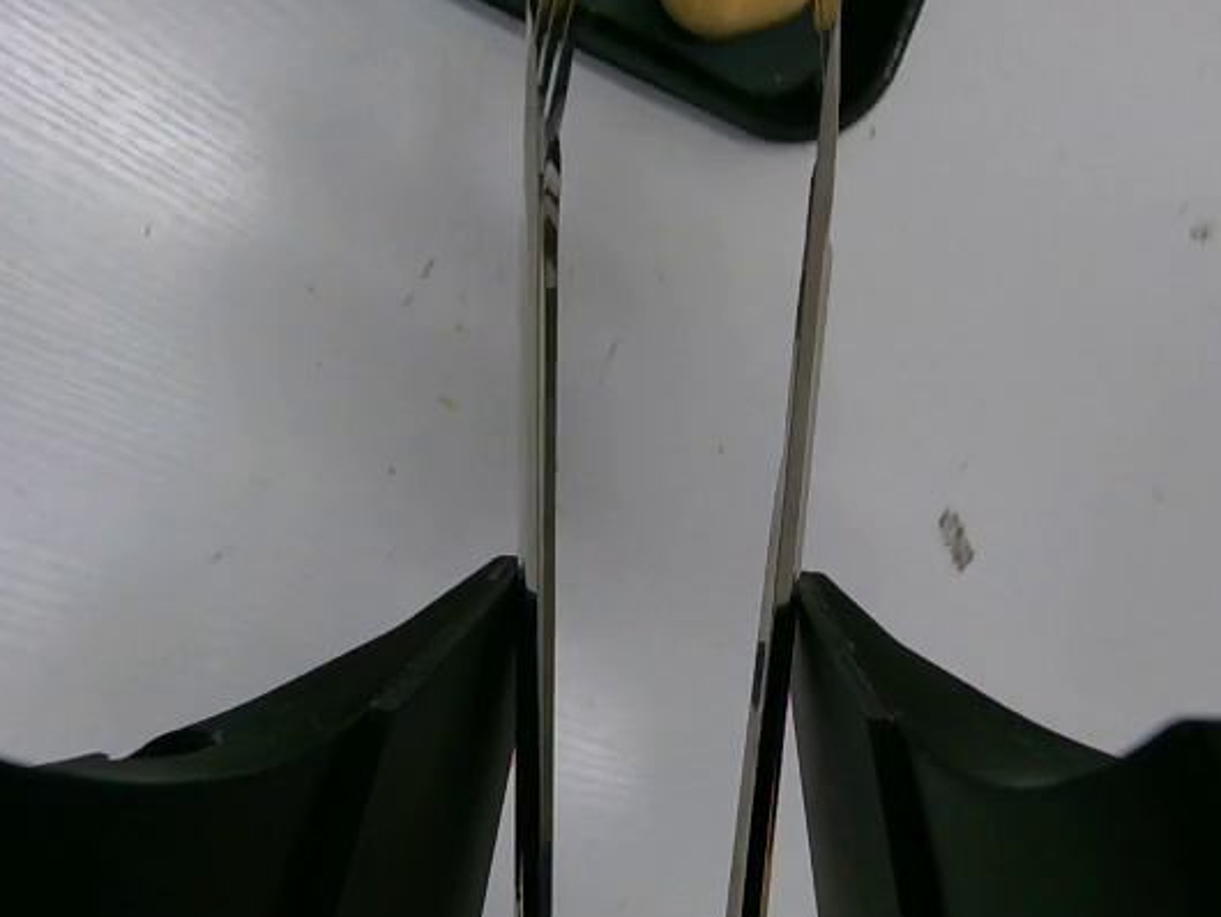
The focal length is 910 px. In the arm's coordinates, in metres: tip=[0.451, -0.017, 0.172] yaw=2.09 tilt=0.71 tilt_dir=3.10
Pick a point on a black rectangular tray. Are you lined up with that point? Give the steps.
Black rectangular tray: at (754, 81)
Spot straight below the gripper: (470, 398)
Offset right in the image: about 0.093 m
Offset up in the image: about 0.096 m
Image right, in the arm's axes = (cos(yaw), sin(yaw)) = (cos(2.09), sin(2.09)) = (-0.496, 0.868)
Image up, in the arm's axes = (-sin(yaw), cos(yaw)) = (-0.868, -0.496)
Move = offset right * image right + offset up * image up = 0.093 * (-0.496, 0.868) + 0.096 * (-0.868, -0.496) = (-0.129, 0.033) m
Goal = tip + move = (0.451, -0.017) + (-0.129, 0.033) = (0.322, 0.016) m
Distance to move = sqrt((-0.129)^2 + 0.033^2) = 0.133 m
Lined up (within 0.02 m)? 0.133 >= 0.02, so no
